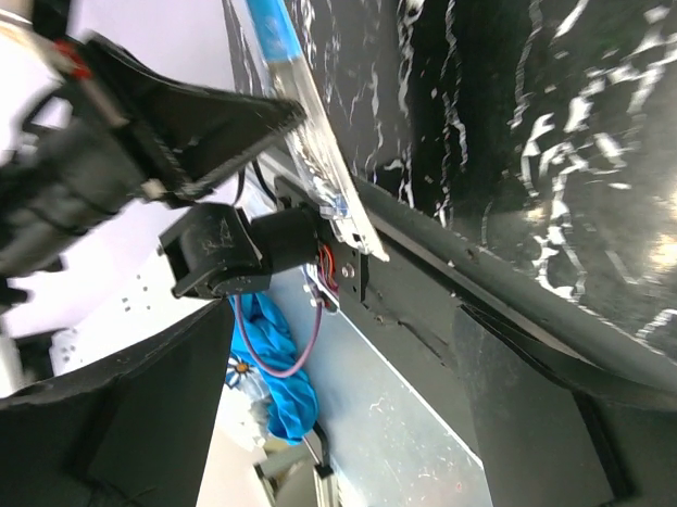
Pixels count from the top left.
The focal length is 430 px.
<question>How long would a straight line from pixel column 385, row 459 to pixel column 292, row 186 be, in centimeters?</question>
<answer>33.1 centimeters or so.</answer>
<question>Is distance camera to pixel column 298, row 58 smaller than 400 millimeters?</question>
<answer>Yes</answer>
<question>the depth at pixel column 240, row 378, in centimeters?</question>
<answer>It's 71.4 centimeters away.</answer>
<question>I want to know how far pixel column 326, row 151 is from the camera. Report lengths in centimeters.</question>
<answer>It's 24.0 centimeters away.</answer>
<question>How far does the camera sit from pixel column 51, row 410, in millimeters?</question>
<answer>About 61 millimeters from the camera.</answer>
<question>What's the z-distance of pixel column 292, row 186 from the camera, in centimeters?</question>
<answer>48.7 centimeters or so.</answer>
